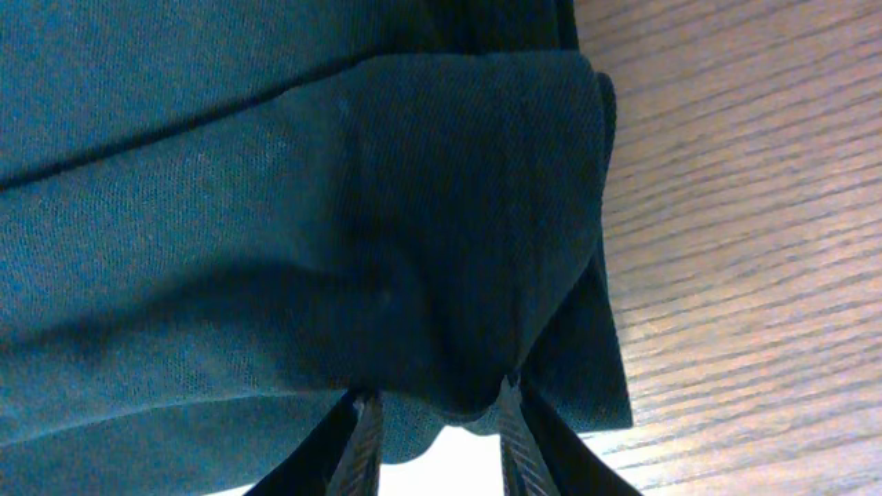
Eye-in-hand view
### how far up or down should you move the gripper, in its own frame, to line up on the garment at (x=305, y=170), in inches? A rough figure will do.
up 2

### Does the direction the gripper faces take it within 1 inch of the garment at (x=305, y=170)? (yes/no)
no

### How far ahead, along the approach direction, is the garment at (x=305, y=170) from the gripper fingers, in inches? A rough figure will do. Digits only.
1

